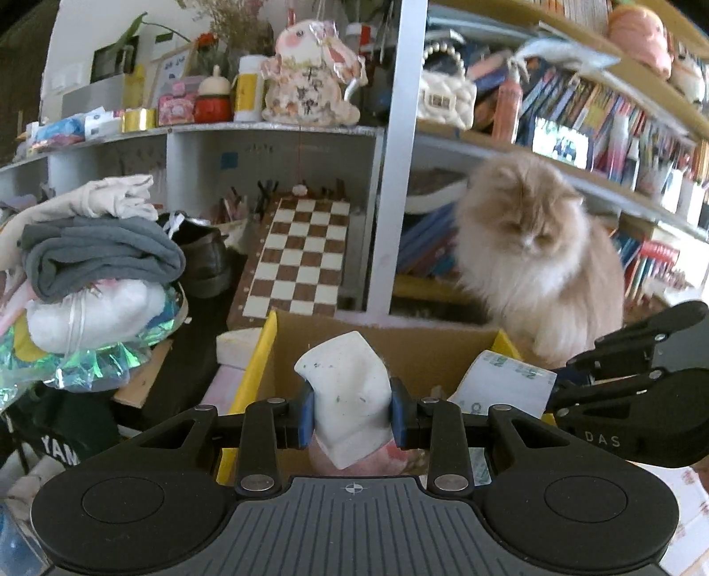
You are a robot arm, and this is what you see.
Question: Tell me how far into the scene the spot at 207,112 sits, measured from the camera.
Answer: ~46.6 cm

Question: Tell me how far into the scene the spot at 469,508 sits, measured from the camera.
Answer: ~5.1 cm

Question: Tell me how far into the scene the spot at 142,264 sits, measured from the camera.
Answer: ~33.3 cm

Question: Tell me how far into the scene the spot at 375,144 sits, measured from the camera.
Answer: ~49.5 cm

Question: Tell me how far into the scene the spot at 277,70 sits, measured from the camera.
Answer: ~39.9 cm

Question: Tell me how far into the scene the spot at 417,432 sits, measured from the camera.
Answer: ~9.5 cm

